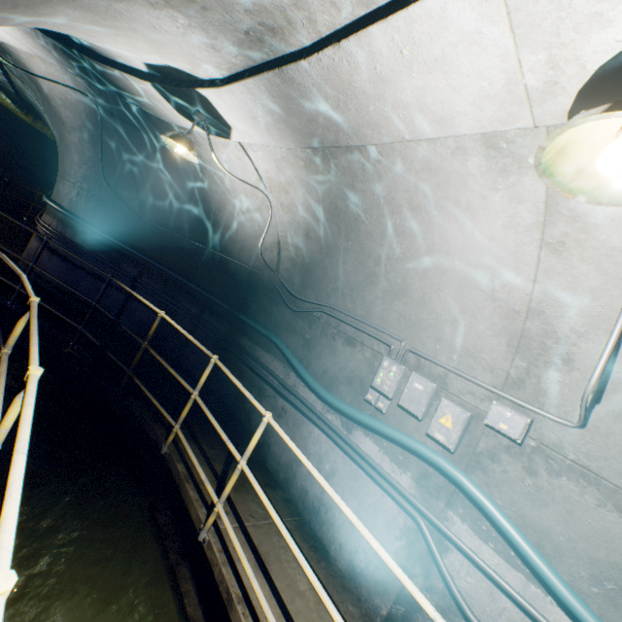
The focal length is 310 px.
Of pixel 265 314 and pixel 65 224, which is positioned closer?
pixel 265 314

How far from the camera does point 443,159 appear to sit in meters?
2.39

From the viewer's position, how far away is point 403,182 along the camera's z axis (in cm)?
285

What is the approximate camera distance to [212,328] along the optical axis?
19.0 feet

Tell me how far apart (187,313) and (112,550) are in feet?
12.4

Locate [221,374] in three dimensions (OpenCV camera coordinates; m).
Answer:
(-1.60, 1.13, 5.53)

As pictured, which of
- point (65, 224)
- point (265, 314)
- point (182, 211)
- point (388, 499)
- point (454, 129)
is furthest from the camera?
point (65, 224)

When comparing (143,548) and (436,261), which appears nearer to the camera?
(436,261)

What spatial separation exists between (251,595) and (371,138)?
386 centimetres

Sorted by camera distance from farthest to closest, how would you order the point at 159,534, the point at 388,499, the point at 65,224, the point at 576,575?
the point at 65,224 > the point at 159,534 > the point at 388,499 > the point at 576,575

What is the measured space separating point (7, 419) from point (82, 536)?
2.50 metres

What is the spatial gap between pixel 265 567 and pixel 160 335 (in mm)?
4693

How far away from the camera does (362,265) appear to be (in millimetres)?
3928

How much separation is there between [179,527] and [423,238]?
414 centimetres

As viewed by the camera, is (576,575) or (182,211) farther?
(182,211)

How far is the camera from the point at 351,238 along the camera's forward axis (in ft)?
12.8

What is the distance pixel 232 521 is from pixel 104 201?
655cm

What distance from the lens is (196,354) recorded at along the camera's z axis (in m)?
5.88

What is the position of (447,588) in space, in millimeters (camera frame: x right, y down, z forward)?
(1189, 2415, 2707)

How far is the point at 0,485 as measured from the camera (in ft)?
11.1

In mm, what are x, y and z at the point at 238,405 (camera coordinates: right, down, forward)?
(-1200, 1570, 5152)

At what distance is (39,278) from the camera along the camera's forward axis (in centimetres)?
673

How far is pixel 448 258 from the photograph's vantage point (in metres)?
2.95
